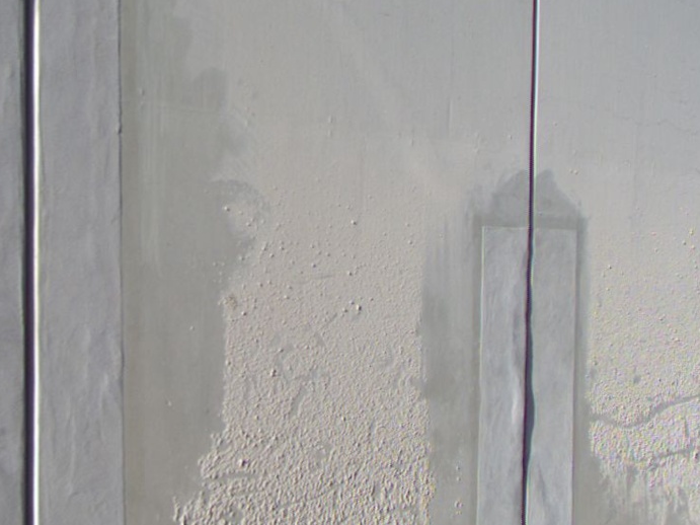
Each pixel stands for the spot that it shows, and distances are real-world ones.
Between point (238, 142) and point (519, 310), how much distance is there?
1369 millimetres

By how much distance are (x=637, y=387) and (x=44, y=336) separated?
2817 millimetres

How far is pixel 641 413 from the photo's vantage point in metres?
4.24

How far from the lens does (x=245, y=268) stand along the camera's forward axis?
248 centimetres

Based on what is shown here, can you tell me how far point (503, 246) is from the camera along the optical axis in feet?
11.2

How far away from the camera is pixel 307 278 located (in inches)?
105

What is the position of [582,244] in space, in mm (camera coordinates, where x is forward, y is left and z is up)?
(3824, -805, 60)

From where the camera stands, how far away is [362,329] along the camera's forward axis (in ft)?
9.33

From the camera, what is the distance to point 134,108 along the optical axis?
2156 mm

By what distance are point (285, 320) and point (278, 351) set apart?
8 centimetres

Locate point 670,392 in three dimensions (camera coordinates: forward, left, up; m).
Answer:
(4.47, -1.28, -0.52)

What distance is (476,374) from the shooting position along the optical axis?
3.31 metres

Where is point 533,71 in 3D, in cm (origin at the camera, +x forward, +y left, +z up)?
(351, -58, 60)

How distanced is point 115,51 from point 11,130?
1.12ft

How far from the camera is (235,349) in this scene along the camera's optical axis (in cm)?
244

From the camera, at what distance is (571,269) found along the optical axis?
12.4 ft
